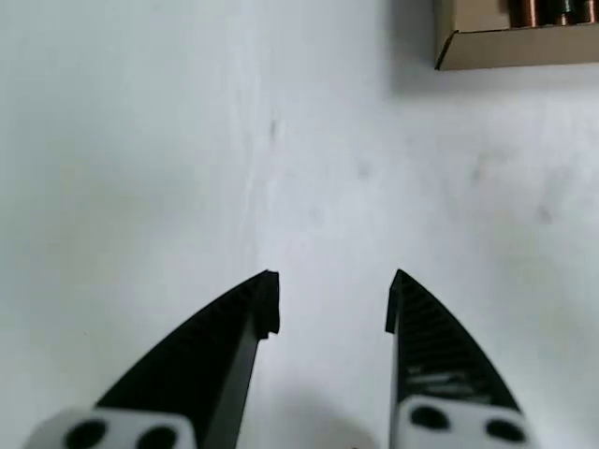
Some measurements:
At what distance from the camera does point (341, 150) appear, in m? around 0.297m
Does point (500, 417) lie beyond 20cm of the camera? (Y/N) N
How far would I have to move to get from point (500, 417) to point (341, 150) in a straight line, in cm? around 23.9cm
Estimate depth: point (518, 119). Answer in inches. around 11.2in
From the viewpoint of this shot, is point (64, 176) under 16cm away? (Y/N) N
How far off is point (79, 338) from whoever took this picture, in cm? around 31.0cm
